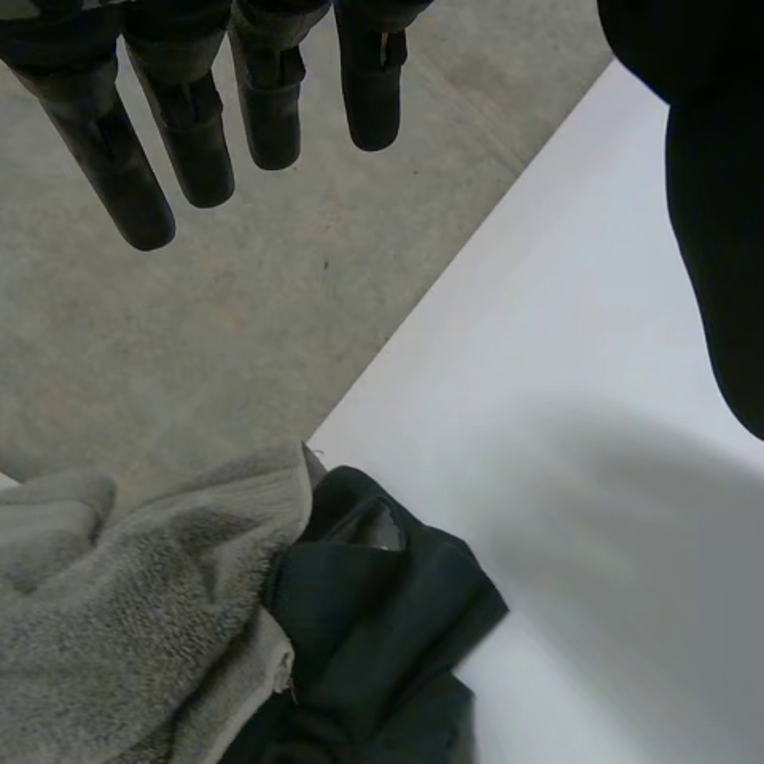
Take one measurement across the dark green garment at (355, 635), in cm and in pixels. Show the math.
Real size ≈ 8.3 cm
Endpoints: (269, 610), (455, 664)
Size in pixels = √((455 - 269)² + (664 - 610)²) = 194 px
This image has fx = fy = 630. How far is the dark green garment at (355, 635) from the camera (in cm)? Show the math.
Depth = focal length · real size / size in pixels = 630 · 8.3 / 194 = 27.0 cm
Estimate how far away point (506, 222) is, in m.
0.593
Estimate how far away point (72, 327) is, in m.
0.599
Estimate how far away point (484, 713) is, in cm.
23.6
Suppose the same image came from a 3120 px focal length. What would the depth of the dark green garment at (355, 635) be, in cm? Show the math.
Depth = focal length · real size / size in pixels = 3120 · 8.3 / 194 = 133.5 cm
